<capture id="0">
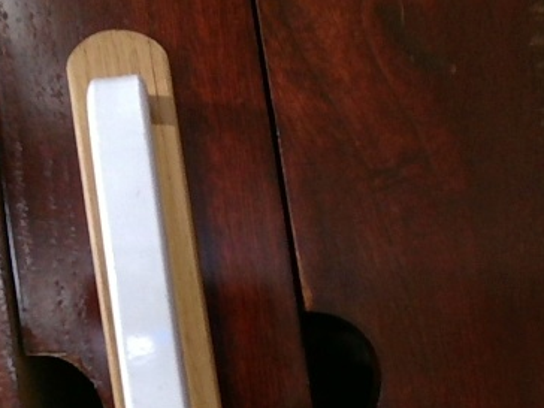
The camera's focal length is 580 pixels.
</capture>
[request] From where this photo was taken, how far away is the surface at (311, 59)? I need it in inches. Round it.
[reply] 7
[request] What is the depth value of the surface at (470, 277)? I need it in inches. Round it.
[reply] 7
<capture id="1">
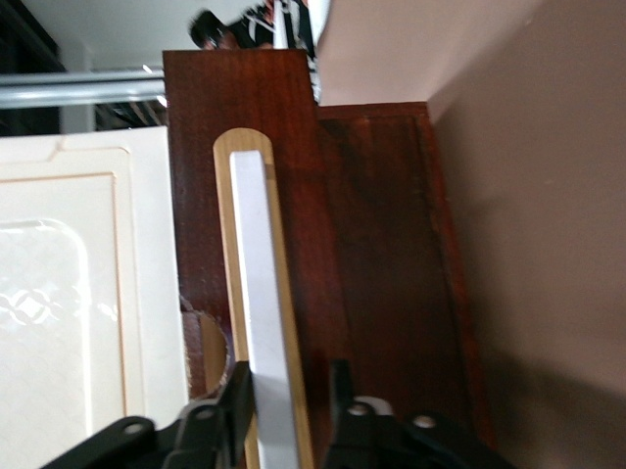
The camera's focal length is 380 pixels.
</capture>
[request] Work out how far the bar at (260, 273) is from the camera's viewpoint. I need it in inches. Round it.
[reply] 6
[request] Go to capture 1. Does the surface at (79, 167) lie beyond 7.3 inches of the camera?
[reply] yes
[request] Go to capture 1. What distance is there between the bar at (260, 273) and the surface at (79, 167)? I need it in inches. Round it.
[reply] 8
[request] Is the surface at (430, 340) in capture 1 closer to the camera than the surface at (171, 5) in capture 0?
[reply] no
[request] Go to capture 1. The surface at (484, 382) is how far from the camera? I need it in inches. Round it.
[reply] 11
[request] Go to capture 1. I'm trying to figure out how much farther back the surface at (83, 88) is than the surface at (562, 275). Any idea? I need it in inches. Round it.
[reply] 24
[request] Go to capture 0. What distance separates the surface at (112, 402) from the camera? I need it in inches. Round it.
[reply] 6
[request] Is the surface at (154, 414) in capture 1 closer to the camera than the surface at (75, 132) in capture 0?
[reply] no
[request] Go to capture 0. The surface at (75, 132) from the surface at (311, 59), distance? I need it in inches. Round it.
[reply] 3
